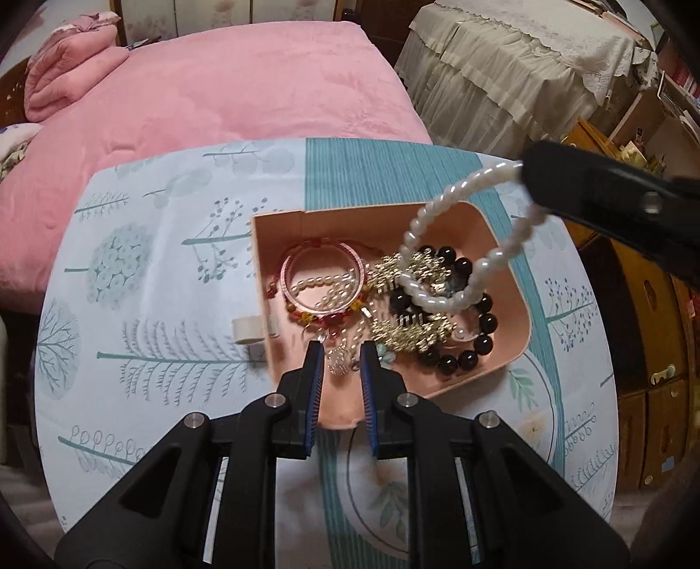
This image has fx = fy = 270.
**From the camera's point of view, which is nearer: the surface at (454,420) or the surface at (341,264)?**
That's the surface at (454,420).

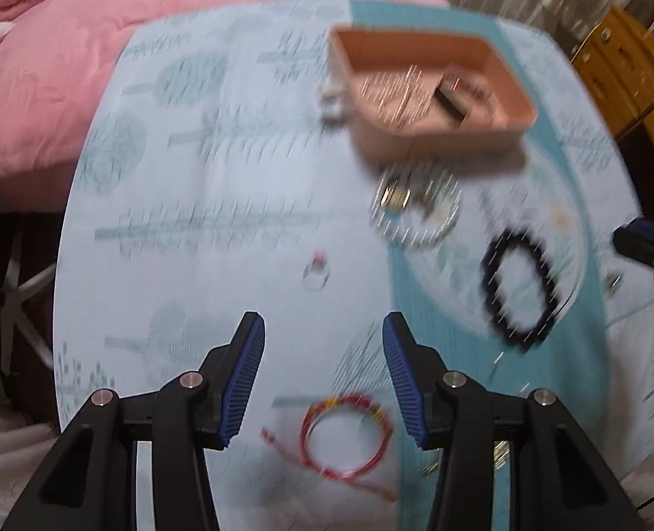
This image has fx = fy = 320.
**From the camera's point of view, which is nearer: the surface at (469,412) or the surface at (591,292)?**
That's the surface at (469,412).

